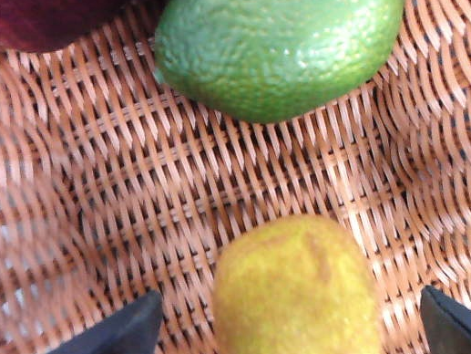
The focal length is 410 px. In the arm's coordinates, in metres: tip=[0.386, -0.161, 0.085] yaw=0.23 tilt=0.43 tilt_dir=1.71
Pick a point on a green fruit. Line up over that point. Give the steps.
Green fruit: pixel (262, 51)
Spot straight below the gripper: (296, 299)
Offset right in the image ~ -0.009 m
Offset up in the image ~ 0.073 m
Image right, in the arm's axes = (cos(yaw), sin(yaw)) = (cos(0.23), sin(0.23)) = (0.974, 0.228)
Image up, in the arm's axes = (-sin(yaw), cos(yaw)) = (-0.228, 0.974)
Move = offset right * image right + offset up * image up = -0.009 * (0.974, 0.228) + 0.073 * (-0.228, 0.974) = (-0.025, 0.069) m
Goal = tip + move = (0.386, -0.161) + (-0.025, 0.069) = (0.361, -0.092) m
Distance to move = sqrt((-0.025)**2 + 0.069**2) = 0.073 m
Already lined up (within 0.02 m)? 0.073 >= 0.02, so no
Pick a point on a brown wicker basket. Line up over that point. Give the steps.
Brown wicker basket: pixel (127, 182)
Spot straight below the gripper: (296, 299)
Offset right in the image ~ -0.066 m
Offset up in the image ~ 0.041 m
Image right, in the arm's axes = (cos(yaw), sin(yaw)) = (cos(0.23), sin(0.23)) = (0.974, 0.228)
Image up, in the arm's axes = (-sin(yaw), cos(yaw)) = (-0.228, 0.974)
Move = offset right * image right + offset up * image up = -0.066 * (0.974, 0.228) + 0.041 * (-0.228, 0.974) = (-0.074, 0.025) m
Goal = tip + move = (0.386, -0.161) + (-0.074, 0.025) = (0.312, -0.136) m
Distance to move = sqrt((-0.074)**2 + 0.025**2) = 0.078 m
Already lined up (within 0.02 m)? 0.078 >= 0.02, so no
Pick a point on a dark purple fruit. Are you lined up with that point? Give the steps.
Dark purple fruit: pixel (42, 15)
Spot straight below the gripper: (296, 299)
Offset right in the image ~ -0.078 m
Offset up in the image ~ 0.089 m
Image right, in the arm's axes = (cos(yaw), sin(yaw)) = (cos(0.23), sin(0.23)) = (0.974, 0.228)
Image up, in the arm's axes = (-sin(yaw), cos(yaw)) = (-0.228, 0.974)
Move = offset right * image right + offset up * image up = -0.078 * (0.974, 0.228) + 0.089 * (-0.228, 0.974) = (-0.096, 0.069) m
Goal = tip + move = (0.386, -0.161) + (-0.096, 0.069) = (0.290, -0.092) m
Distance to move = sqrt((-0.096)**2 + 0.069**2) = 0.118 m
Lined up (within 0.02 m)? 0.118 >= 0.02, so no
